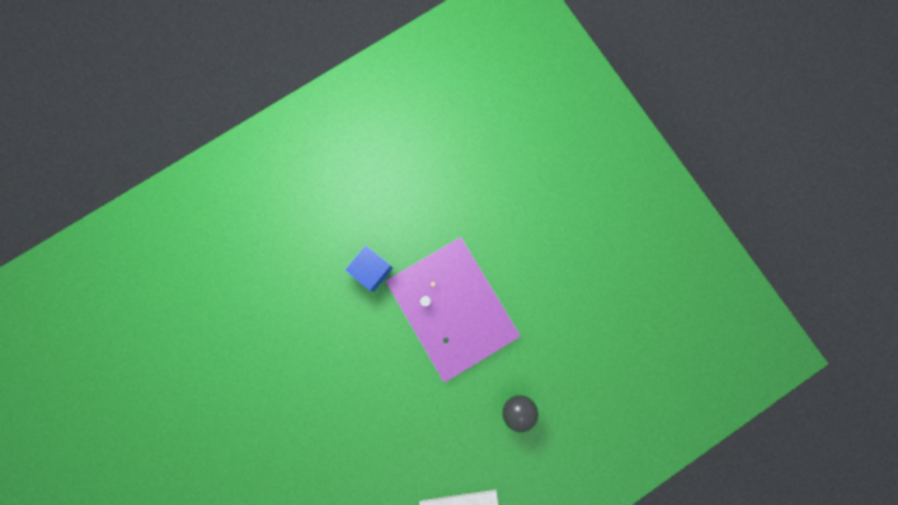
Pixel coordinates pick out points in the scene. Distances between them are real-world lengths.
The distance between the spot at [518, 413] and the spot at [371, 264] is 32 cm.
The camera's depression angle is 82 deg.
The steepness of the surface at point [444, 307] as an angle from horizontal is 0 deg.
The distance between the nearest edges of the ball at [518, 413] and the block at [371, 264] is 28 cm.
